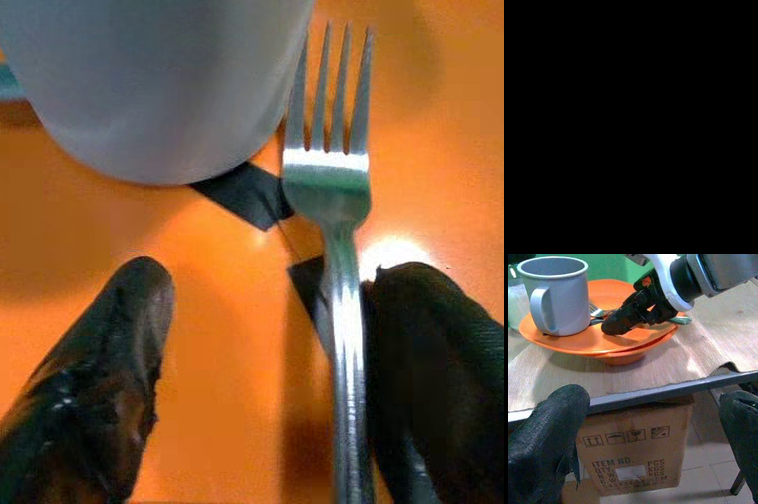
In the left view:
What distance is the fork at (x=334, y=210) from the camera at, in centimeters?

Estimated at 11 centimeters.

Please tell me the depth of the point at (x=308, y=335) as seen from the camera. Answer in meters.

Somewhere near 0.11 meters.

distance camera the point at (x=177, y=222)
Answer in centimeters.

It's 12 centimeters away.

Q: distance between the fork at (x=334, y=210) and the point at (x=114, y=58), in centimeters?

Roughly 6 centimeters in a straight line.

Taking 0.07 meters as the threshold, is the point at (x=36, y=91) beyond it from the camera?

Yes

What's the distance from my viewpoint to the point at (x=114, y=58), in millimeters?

That's 74 millimeters.

